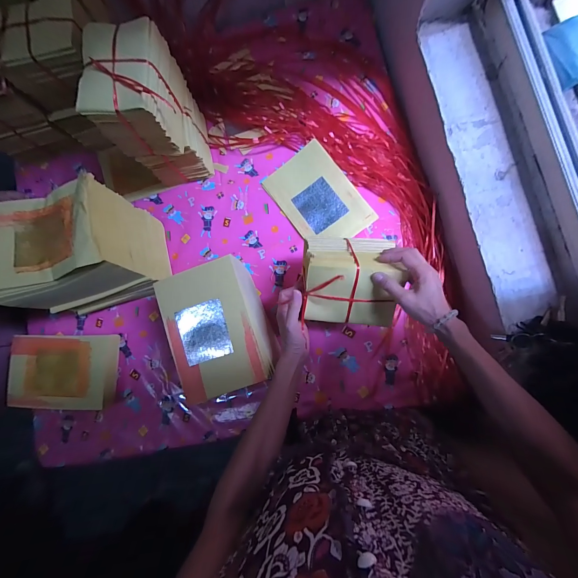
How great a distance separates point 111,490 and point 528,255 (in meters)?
2.296

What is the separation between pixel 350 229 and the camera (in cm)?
65.5

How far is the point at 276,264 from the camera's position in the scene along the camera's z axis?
670 millimetres

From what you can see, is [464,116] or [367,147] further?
[367,147]

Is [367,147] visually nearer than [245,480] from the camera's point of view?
No

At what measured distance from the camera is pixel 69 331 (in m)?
0.722

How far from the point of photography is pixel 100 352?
0.635 metres

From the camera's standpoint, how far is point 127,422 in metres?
0.670

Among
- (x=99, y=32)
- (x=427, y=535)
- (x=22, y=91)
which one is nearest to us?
(x=427, y=535)

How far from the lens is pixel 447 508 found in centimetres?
22.5

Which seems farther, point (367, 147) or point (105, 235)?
point (367, 147)

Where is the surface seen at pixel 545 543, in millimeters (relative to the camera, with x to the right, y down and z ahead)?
(294, 291, 336)

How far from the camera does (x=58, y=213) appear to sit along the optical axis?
1.654ft

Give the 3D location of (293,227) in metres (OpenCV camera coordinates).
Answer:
(0.011, -0.141, 0.676)

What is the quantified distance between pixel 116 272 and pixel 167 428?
1.213ft

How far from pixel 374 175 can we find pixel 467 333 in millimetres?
394

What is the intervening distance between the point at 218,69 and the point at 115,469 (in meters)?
2.121

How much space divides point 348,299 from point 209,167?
461mm

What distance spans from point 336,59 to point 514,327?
0.698 m

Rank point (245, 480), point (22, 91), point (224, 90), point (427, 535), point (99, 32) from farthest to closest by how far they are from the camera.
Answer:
1. point (224, 90)
2. point (22, 91)
3. point (99, 32)
4. point (245, 480)
5. point (427, 535)

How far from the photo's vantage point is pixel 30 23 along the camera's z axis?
50.2cm

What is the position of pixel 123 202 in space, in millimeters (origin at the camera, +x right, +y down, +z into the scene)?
(-314, -164, 556)

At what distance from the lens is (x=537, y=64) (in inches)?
18.60
